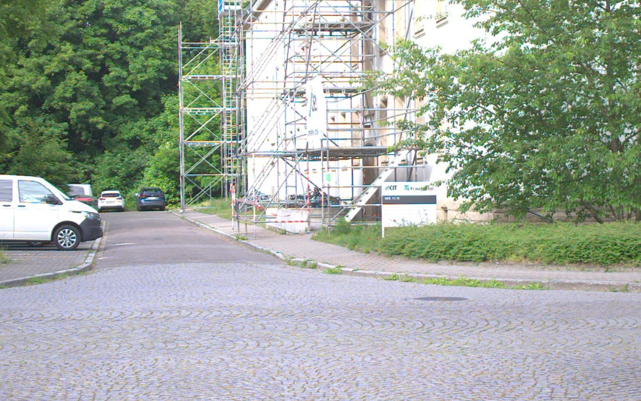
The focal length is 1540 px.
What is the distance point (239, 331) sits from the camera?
16.1 metres

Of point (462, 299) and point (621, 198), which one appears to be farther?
point (621, 198)

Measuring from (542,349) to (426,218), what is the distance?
66.9 ft

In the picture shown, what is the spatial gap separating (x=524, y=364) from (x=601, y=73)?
53.1ft

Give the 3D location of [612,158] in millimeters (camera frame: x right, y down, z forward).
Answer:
(5396, -764, 28386)

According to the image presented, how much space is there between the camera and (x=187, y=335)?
1568 cm

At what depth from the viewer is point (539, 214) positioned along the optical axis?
114ft

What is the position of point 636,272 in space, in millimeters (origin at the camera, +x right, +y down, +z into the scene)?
(5179, 1173, 25114)

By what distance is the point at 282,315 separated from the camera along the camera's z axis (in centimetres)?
1775

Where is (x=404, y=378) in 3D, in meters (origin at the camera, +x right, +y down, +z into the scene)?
(0.66, 1.39, 12.08)

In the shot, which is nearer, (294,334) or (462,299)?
(294,334)

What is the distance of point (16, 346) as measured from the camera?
48.5ft

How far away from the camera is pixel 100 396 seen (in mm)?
11331

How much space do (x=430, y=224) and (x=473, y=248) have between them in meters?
6.82

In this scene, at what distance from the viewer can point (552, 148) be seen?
92.3 ft

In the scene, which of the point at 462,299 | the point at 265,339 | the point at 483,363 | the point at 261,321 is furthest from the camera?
the point at 462,299

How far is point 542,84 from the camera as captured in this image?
28860 mm

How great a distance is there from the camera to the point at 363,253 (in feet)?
109

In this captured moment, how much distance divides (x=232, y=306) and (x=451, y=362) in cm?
653

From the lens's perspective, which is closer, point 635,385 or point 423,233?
point 635,385

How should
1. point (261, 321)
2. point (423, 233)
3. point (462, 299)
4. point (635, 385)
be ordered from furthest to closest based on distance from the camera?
point (423, 233)
point (462, 299)
point (261, 321)
point (635, 385)

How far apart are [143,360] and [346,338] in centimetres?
250

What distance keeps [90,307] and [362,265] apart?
11.0 metres
